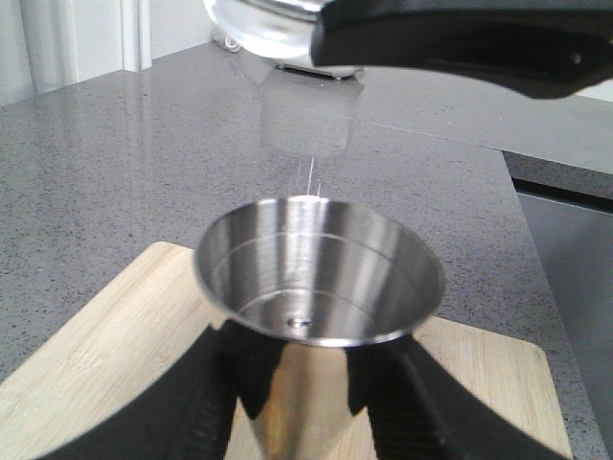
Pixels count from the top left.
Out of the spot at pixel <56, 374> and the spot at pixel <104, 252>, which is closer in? the spot at pixel <56, 374>
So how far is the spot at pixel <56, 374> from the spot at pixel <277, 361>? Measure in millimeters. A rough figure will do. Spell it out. two hundred ten millimetres
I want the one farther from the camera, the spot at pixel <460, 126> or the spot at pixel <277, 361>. the spot at pixel <460, 126>
